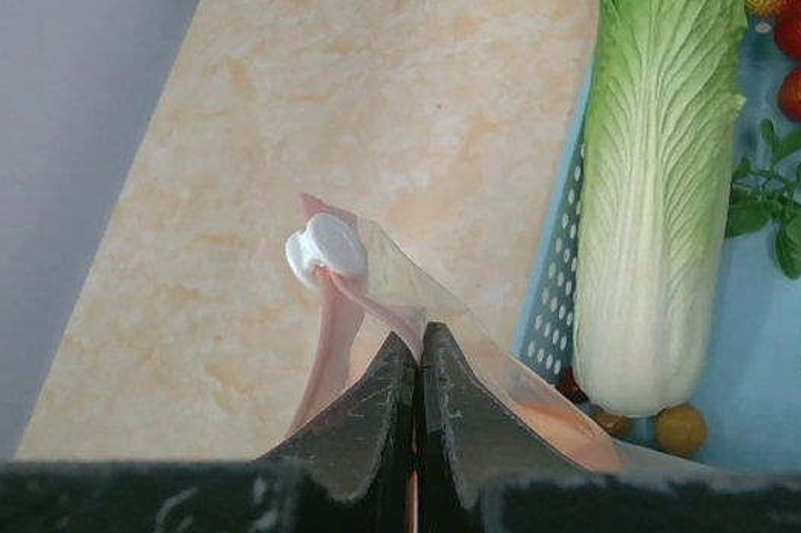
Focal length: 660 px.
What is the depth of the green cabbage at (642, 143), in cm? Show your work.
Real size ≈ 7.4 cm
Endpoints: (583, 143), (732, 145)
Apparent size = √((732 − 583)² + (145 − 143)²) = 149 px
Distance = focal length × real size ÷ apparent size = 660 × 7.4 ÷ 149 = 32.8 cm
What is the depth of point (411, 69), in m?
0.55
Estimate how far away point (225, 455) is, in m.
0.49
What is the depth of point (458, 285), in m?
0.46
